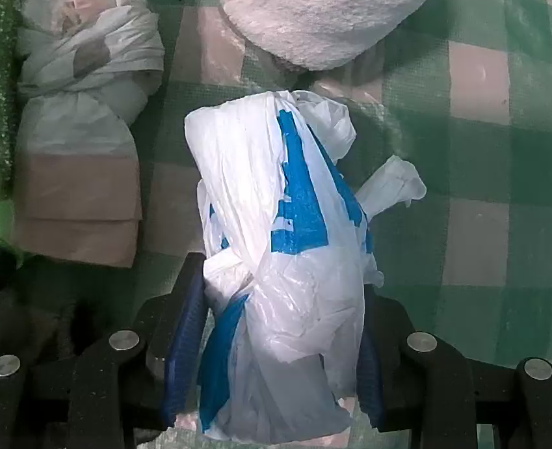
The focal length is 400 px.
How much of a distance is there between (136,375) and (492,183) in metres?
0.146

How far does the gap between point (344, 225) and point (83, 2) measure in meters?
0.110

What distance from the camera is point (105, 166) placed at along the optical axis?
12.6 centimetres

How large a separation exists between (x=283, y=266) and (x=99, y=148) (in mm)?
79

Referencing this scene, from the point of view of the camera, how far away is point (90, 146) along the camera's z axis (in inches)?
4.81

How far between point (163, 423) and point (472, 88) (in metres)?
0.162

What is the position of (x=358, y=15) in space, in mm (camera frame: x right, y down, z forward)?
(23, -57, 98)

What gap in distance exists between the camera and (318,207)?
0.087m

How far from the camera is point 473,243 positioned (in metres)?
0.148

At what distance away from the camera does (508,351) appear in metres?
0.146

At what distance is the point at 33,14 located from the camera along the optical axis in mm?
102

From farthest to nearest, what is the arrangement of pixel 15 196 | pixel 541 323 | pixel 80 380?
pixel 541 323, pixel 15 196, pixel 80 380

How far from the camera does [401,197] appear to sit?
13.4cm

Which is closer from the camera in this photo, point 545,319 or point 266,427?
point 266,427

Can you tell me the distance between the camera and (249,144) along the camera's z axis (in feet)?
0.316

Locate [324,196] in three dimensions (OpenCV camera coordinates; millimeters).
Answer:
(11, -6, 88)

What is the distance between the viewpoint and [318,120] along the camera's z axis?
0.103 metres

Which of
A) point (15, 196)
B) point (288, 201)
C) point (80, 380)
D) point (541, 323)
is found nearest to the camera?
point (80, 380)

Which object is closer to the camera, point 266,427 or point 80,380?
point 80,380

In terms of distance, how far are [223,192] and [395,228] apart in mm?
78

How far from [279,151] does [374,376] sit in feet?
0.180

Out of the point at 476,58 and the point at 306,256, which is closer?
the point at 306,256

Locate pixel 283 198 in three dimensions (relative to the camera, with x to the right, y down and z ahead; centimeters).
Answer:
(0.2, -0.6, 9.0)
